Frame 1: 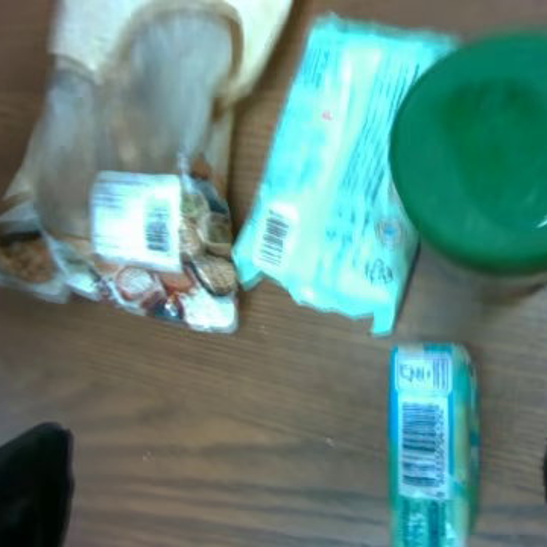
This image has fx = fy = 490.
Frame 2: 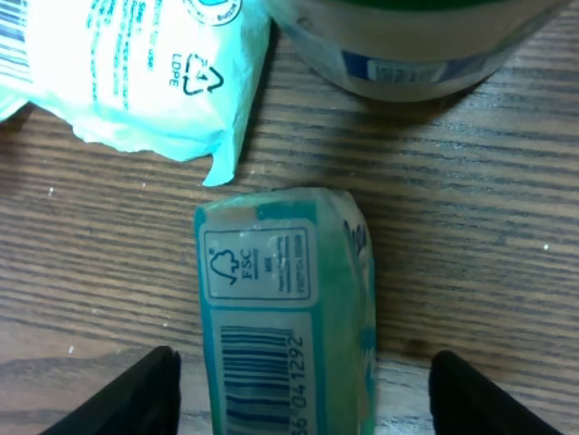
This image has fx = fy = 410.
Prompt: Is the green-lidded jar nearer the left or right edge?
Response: right

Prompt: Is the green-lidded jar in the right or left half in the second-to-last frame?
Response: right

